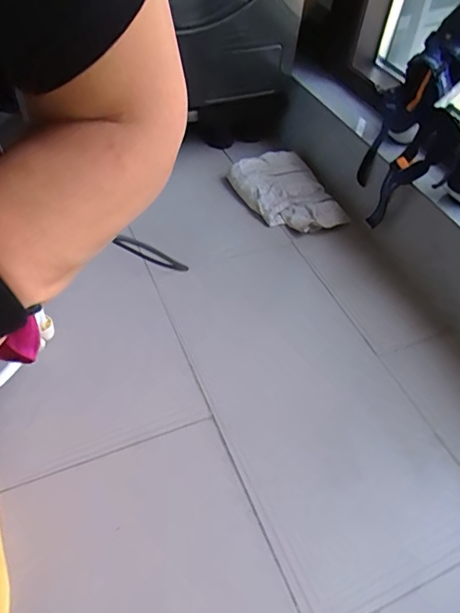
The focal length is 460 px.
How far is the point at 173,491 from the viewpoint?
0.624 meters

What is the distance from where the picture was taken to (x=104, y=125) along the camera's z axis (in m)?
0.237

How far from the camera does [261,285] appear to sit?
3.123ft

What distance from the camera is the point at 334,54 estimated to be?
104.2 centimetres

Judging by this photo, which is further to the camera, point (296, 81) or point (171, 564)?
point (296, 81)

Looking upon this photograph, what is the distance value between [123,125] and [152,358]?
20.48 inches

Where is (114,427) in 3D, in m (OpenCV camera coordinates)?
(-0.166, 0.175, 0.658)

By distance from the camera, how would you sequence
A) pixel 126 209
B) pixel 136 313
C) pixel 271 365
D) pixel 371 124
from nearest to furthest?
pixel 126 209
pixel 136 313
pixel 271 365
pixel 371 124

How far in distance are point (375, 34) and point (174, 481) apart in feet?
3.376

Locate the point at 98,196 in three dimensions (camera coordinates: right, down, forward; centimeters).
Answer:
(-7.1, -5.9, 24.6)

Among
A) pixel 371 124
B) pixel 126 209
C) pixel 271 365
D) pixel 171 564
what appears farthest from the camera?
pixel 371 124

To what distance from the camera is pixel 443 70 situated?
0.772 m

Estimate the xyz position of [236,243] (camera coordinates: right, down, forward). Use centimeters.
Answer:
(1.4, -13.7, 99.0)

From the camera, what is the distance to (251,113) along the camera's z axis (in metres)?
1.122

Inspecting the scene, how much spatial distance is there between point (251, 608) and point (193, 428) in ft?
0.758

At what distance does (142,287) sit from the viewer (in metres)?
0.810

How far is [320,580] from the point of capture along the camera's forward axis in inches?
21.33

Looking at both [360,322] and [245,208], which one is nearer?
[360,322]

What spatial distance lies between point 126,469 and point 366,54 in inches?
40.28

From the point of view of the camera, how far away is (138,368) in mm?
706

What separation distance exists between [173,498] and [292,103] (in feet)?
2.895

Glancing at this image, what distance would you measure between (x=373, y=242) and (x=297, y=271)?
0.531 feet

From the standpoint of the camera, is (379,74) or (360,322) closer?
(360,322)
